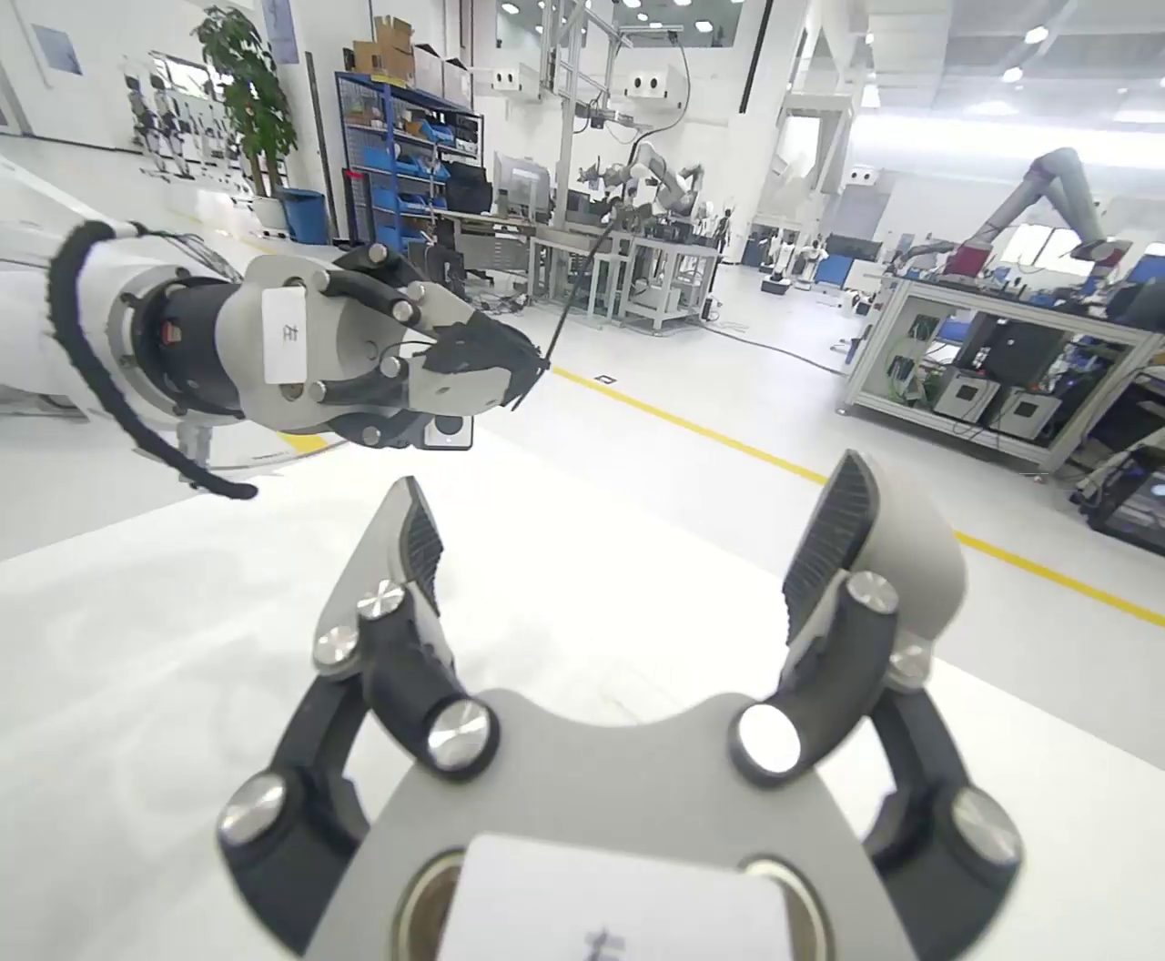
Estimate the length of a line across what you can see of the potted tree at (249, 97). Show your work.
Actual size: about 55.4 cm
Endpoints: (223, 108), (280, 86)
Size in the image = sqrt((280 - 223)^2 + (108 - 86)^2) = 61 px
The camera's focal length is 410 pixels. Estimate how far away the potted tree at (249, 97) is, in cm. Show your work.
Distance from the camera = focal length * actual size / size in the image = 410 * 55.4 / 61 = 372.4 cm
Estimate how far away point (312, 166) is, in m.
4.150
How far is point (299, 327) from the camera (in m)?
0.165
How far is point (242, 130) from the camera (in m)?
3.904
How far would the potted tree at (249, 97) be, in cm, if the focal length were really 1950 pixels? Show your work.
Distance from the camera = focal length * actual size / size in the image = 1950 * 55.4 / 61 = 1771.0 cm
